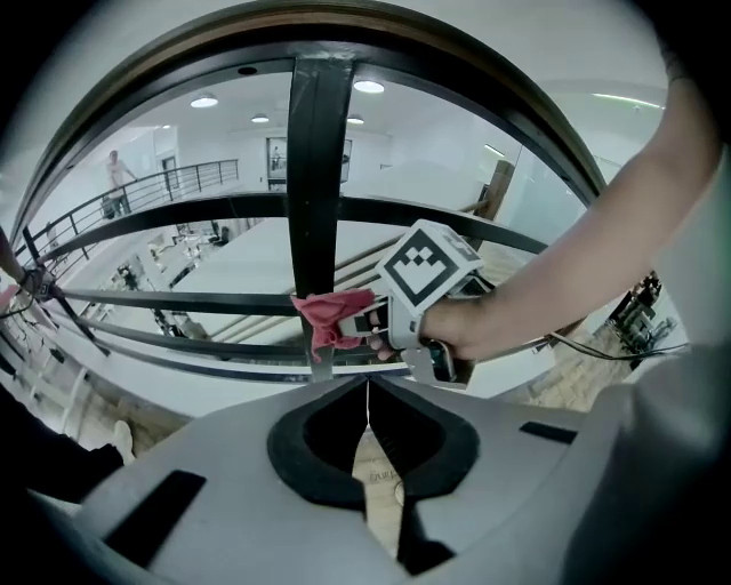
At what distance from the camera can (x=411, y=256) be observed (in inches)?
6.00

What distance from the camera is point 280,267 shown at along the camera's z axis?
6.270 feet

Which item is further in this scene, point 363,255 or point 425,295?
point 363,255

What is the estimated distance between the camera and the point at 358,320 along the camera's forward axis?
0.21 m

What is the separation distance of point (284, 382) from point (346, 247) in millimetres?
1581

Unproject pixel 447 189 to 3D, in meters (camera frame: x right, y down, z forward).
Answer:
(0.832, -1.115, 1.585)

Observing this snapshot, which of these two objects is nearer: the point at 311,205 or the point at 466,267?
the point at 466,267

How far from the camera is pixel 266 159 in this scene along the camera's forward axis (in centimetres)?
546.4

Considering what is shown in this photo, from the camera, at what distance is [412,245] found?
0.497ft

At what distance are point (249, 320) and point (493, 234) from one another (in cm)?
299.9

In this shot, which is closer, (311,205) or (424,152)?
(311,205)

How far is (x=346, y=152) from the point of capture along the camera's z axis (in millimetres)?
5831

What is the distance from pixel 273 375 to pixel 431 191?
197.5 cm

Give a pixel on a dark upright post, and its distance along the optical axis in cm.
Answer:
(315, 193), 18.2 cm

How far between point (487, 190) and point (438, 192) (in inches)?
26.04

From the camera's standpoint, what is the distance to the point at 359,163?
6.17m

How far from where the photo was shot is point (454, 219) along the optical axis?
230 mm

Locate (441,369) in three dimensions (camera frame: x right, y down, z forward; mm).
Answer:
(77, 80, 166)
